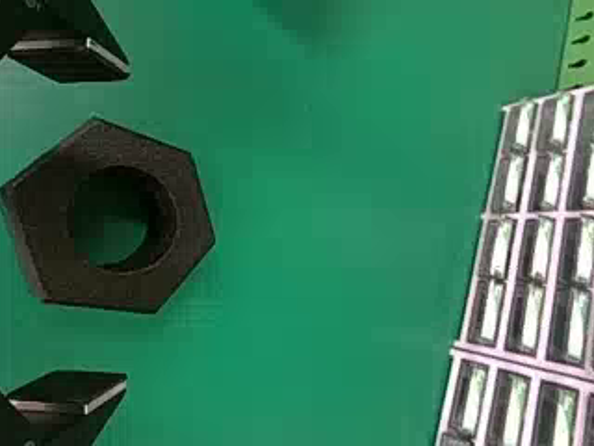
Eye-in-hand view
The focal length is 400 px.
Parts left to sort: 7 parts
Q: Measure how far the point at pixel [325, 233] and the black hexagonal nut at pixel [39, 218] are from each other.
A: Around 0.209 metres.
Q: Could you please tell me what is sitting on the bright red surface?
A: The surface is actually green.
Q: How far from the spot at [593, 275] is the spot at [310, 244]?
A: The distance is about 0.279 metres.
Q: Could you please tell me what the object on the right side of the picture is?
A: It is a pale pinkish frame divided into rows of dark compartments with whitish pieces in them.
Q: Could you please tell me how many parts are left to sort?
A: There are 7 parts left to sort.
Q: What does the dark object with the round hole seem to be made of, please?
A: It seems to be made of black plastic.
Q: What is the distance between the camera and the spot at [177, 402]?
A: 0.258 metres, roughly.
Q: So which is further, the point at pixel [325, 233] or the black hexagonal nut at pixel [39, 218]?
A: The more distant is the point at pixel [325, 233].
